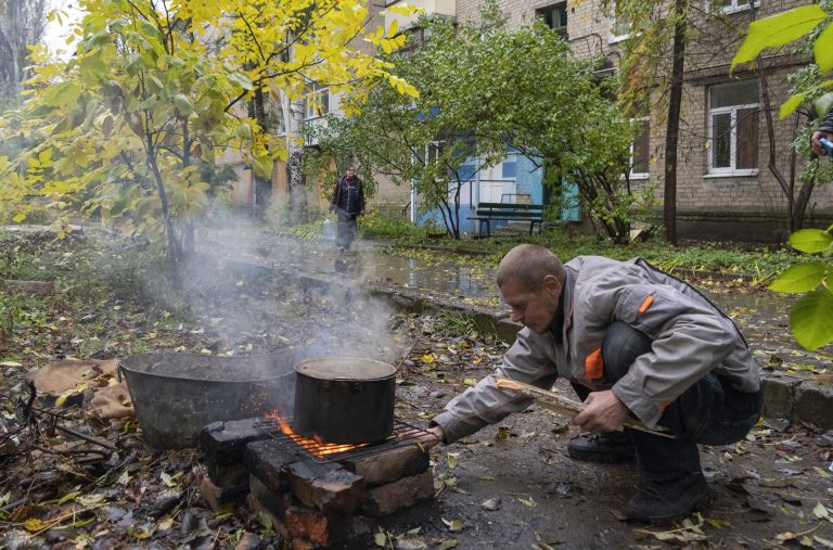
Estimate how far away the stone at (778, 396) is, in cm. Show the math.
Opposite edges: (780, 375), (780, 418)
Actual size ≈ 27.3 cm
Size in the image = 418 - 375 = 43 px
Focal length ≈ 640 px
Distance from the camera = focal length · actual size / size in the image = 640 · 27.3 / 43 = 406.3 cm
